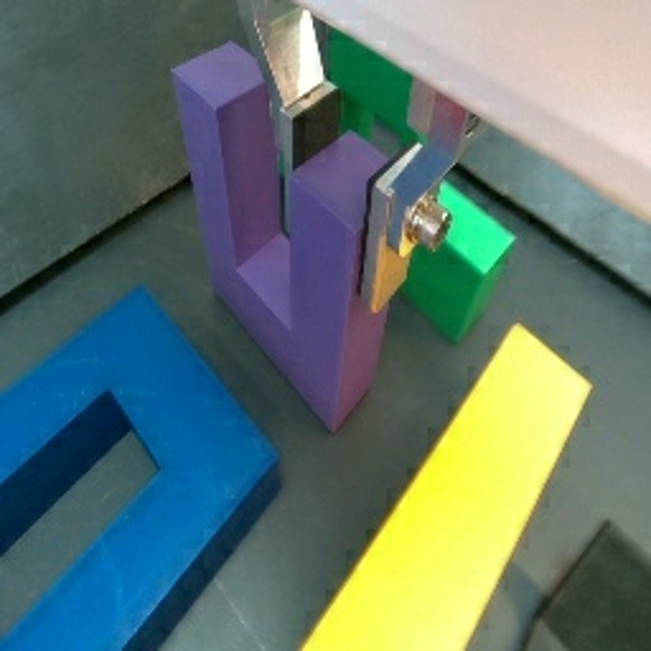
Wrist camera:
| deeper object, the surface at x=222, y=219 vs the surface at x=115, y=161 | The surface at x=115, y=161 |
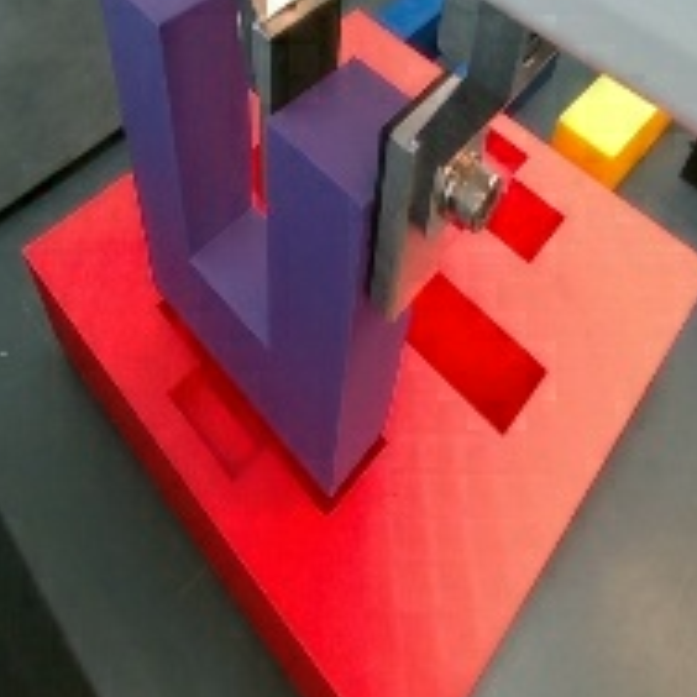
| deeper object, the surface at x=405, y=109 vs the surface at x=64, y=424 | The surface at x=64, y=424 |
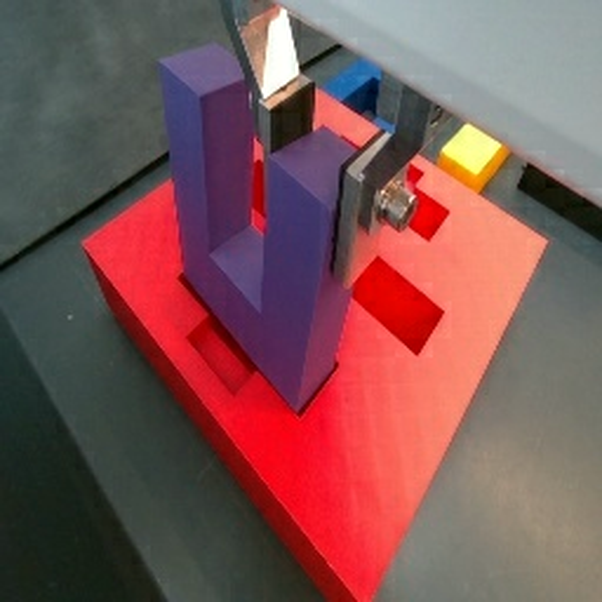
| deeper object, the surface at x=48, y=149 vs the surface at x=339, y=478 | The surface at x=48, y=149 |
